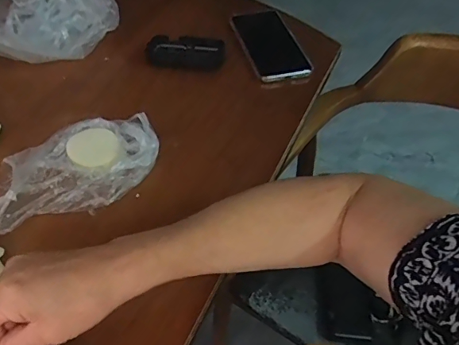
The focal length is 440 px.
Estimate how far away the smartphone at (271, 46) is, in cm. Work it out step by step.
Edge pixels: (253, 13), (289, 80)
Actual size parallel to the image plane ~ 11.1 cm
Apparent size = sqrt((289 - 253)**2 + (80 - 13)**2) = 76 px
Depth = focal length * actual size / apparent size = 440 * 11.1 / 76 = 64.3 cm
